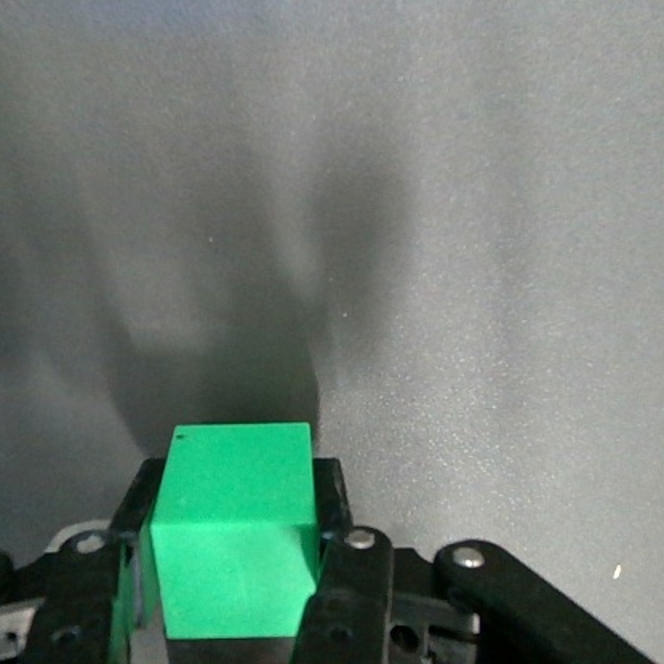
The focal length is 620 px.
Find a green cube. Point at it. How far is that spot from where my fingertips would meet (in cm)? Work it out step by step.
Where the fingertips would meet: at (242, 521), depth ≈ 16.4 cm
Green cube: at (236, 535), depth ≈ 12.4 cm
Forward = object depth − fingertip depth = 12.4 − 16.4 = -4.0 cm
Right of the fingertips ≈ 0.1 cm
Down from the fingertips ≈ -1.2 cm
Distance = √(forward² + right² + down²) = √((-4.0)² + 0.1² + (-1.2)²) = 4.2 cm
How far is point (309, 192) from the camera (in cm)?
14.7
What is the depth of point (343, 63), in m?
0.136
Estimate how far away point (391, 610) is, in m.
0.100
